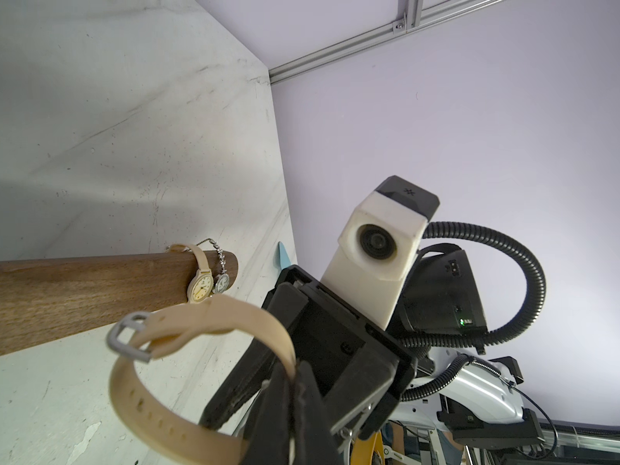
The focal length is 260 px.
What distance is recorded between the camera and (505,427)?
366mm

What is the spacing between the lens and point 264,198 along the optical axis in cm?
63.6

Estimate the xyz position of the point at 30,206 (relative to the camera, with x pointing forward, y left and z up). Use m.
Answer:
(0.213, 0.244, 0.021)

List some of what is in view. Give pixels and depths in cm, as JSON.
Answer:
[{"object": "silver watch", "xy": [222, 281], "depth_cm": 31.5}, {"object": "cream watch", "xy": [198, 287], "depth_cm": 27.5}, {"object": "beige watch", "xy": [121, 386], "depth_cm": 8.5}]

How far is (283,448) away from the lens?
0.202 feet

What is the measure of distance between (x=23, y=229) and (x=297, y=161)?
0.68 m

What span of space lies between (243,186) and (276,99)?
405mm

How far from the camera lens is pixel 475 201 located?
2.318 ft

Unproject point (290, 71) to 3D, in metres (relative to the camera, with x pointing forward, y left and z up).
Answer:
(0.766, 0.060, 0.449)

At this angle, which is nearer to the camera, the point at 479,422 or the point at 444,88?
the point at 479,422

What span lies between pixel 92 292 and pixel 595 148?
941 mm

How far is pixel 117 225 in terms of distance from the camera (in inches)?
11.20

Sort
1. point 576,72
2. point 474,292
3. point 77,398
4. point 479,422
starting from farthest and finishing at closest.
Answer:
point 576,72 > point 479,422 > point 77,398 > point 474,292

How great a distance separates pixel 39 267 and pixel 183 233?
229mm

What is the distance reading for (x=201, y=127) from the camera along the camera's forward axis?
0.44 metres

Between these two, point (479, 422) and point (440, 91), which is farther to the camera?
point (440, 91)

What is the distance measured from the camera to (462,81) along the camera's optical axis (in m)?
0.68

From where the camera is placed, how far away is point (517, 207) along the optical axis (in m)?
0.68
